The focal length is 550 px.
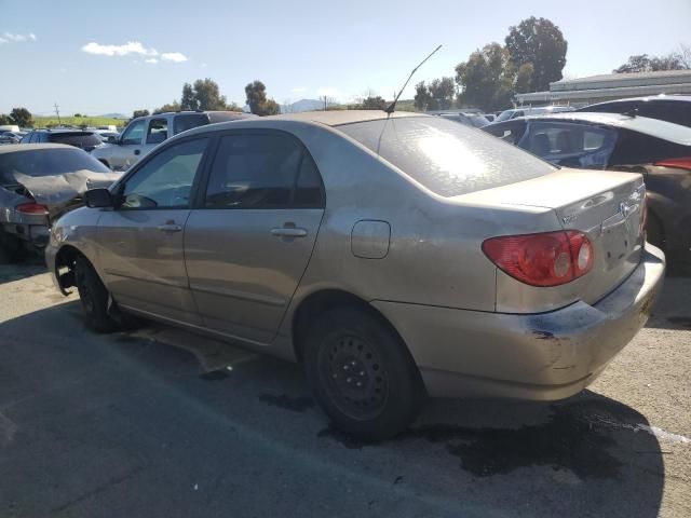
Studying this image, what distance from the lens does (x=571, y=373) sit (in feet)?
7.60

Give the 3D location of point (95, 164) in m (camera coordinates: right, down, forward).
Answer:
(-3.91, -1.48, 8.56)

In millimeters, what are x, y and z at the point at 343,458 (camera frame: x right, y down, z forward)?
(-8, 1034, 2840)

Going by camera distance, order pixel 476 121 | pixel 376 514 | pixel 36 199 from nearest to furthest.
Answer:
pixel 376 514
pixel 36 199
pixel 476 121

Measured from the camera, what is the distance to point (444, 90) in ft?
185

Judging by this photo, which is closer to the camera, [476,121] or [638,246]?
[638,246]

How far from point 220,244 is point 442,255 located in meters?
1.52

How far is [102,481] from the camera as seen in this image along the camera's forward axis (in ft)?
9.03

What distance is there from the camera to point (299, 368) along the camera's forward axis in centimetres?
396

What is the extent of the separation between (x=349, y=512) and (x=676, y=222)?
412 centimetres

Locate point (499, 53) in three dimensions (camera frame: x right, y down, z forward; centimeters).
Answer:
(1592, -2128, 5659)

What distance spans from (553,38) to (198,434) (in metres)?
82.2

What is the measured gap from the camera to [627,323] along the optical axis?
102 inches

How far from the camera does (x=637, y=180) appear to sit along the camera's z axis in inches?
122

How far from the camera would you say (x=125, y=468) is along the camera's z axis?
112 inches

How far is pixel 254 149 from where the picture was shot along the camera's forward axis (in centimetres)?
335

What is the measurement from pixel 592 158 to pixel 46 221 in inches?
262

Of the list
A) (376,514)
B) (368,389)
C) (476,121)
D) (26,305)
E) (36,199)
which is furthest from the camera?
(476,121)

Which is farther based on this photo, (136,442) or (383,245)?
(136,442)

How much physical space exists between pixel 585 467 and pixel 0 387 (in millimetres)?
3831

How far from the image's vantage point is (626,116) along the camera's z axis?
5.84 meters

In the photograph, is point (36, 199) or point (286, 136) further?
point (36, 199)

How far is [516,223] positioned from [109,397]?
2871mm
